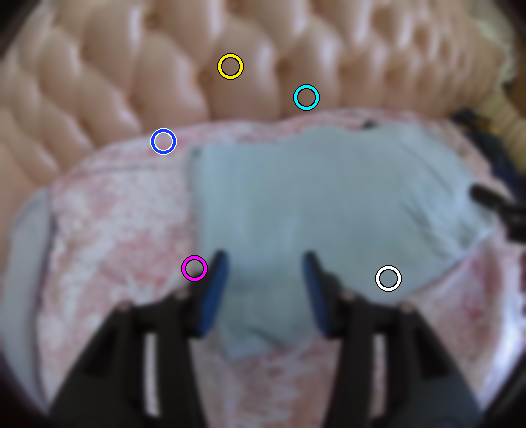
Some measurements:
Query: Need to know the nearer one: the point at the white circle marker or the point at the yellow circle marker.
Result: The point at the white circle marker.
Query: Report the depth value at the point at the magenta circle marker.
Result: 6.1 in or so.
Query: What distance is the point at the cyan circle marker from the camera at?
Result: Close to 13.8 in.
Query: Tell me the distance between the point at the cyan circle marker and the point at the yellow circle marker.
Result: Roughly 6.2 in in a straight line.
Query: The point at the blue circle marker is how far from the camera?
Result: The depth is 12.1 in.
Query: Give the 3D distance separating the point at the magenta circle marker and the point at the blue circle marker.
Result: I'd say 10.1 in.
